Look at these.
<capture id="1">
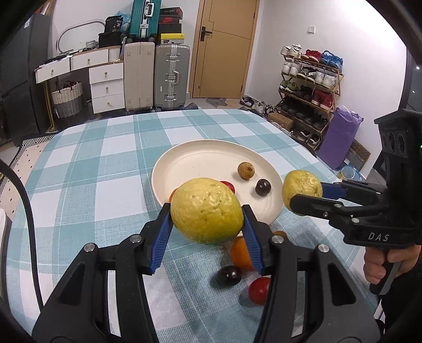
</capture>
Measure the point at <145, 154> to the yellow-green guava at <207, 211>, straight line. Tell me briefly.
I get 0.284 metres.

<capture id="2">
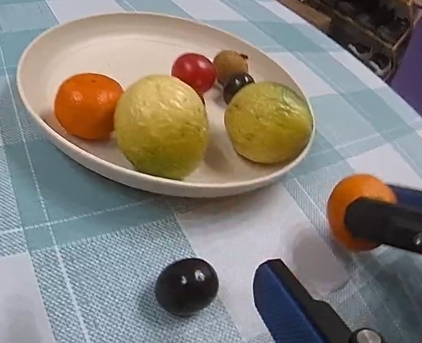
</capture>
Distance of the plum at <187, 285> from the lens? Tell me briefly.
Around 0.161 metres.

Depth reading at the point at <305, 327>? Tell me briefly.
Depth: 0.087 metres.

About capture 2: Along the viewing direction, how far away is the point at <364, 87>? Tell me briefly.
0.423 metres or so.

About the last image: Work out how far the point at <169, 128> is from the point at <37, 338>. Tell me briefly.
My estimate is 0.124 metres.

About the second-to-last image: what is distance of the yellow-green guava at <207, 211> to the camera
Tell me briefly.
It's about 0.096 metres away.

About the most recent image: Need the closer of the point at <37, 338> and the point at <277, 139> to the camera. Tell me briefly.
That would be the point at <37, 338>.

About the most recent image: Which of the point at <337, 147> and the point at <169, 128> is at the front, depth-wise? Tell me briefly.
Pretty sure it's the point at <169, 128>.

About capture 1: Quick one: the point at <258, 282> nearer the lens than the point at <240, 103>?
Yes.

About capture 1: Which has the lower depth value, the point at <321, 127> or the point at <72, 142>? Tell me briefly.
It's the point at <72, 142>.

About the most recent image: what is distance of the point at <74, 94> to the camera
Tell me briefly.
0.210 metres, roughly.

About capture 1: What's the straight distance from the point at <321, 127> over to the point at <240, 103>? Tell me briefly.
Around 1.952 metres.

